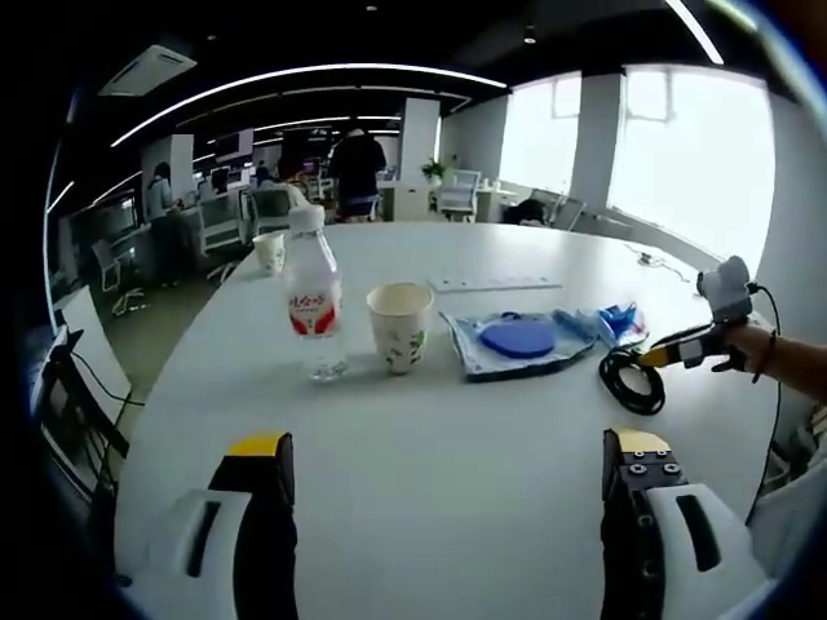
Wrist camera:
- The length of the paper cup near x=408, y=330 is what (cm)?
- 10.0 centimeters
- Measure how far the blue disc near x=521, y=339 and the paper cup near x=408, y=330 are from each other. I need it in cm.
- 16.4 centimeters
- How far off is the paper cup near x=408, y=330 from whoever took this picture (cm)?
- 26.3 centimeters
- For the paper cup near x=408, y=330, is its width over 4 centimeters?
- yes
